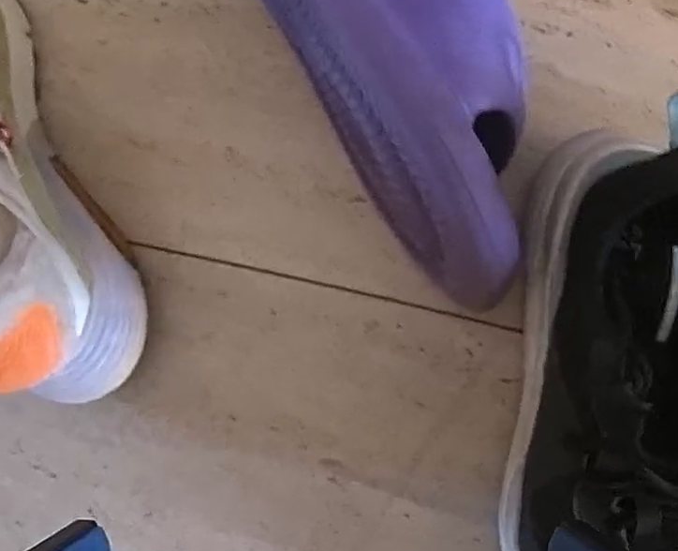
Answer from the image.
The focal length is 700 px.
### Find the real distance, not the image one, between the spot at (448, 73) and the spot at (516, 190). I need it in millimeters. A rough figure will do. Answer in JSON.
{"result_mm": 99}

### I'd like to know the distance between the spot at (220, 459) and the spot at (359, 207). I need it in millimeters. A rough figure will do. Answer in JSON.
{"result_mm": 129}

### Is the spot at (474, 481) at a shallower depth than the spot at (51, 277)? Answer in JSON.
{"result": false}

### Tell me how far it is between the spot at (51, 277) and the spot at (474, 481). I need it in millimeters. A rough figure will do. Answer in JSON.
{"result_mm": 196}

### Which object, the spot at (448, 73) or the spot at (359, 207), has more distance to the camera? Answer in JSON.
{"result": "spot at (359, 207)"}

